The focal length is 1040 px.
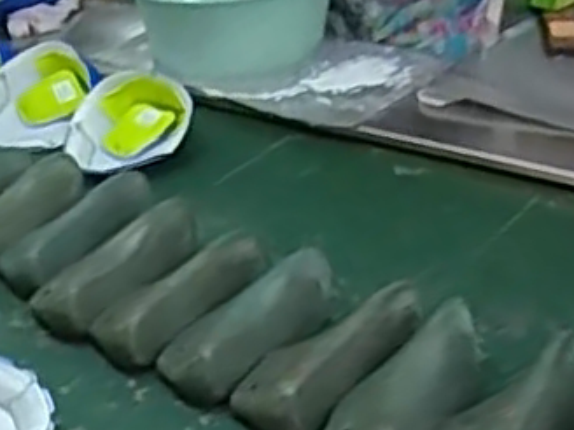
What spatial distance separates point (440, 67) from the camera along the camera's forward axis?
1424mm

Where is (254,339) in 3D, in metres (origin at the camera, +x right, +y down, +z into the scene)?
(-0.028, 0.105, 0.882)

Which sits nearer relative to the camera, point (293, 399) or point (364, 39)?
point (293, 399)

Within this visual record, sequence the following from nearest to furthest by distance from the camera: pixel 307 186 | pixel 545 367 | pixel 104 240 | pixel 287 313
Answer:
pixel 545 367 < pixel 287 313 < pixel 104 240 < pixel 307 186

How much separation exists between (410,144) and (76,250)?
1.486 feet

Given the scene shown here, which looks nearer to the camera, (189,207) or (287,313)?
(287,313)

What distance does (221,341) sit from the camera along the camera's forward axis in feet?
2.839

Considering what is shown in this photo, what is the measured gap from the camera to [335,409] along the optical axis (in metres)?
0.814

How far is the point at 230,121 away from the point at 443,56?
0.333 metres

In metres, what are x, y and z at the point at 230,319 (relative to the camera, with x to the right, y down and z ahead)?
(-0.049, 0.088, 0.887)

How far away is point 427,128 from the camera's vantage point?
1.293 metres

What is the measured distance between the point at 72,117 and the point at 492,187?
525 millimetres

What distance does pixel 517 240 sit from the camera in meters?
1.076

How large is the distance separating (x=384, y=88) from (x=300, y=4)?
0.160 m

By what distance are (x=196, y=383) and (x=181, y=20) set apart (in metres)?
0.701

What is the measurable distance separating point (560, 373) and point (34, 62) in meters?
0.875

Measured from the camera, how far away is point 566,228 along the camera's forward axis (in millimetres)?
1098

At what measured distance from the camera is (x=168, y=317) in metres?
0.907

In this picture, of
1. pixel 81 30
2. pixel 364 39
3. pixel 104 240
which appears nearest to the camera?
pixel 104 240

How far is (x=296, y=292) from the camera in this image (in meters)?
0.929

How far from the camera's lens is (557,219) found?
1112mm

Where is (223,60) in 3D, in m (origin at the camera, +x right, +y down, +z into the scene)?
(-0.088, -0.214, 1.438)

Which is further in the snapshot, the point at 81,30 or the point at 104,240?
the point at 81,30
